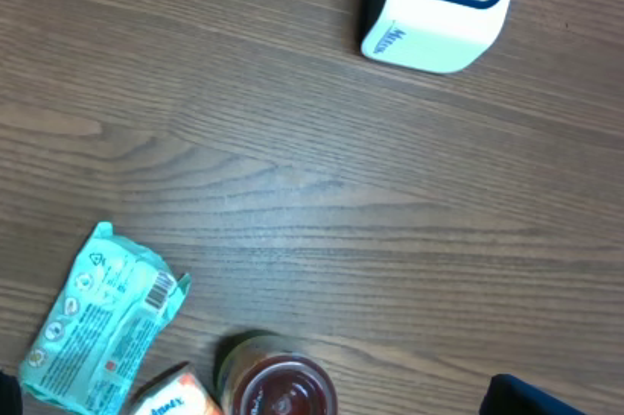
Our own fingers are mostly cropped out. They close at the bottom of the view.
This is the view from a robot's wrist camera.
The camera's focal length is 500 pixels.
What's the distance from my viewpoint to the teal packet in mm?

335 mm

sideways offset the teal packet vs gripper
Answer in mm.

82 mm to the left

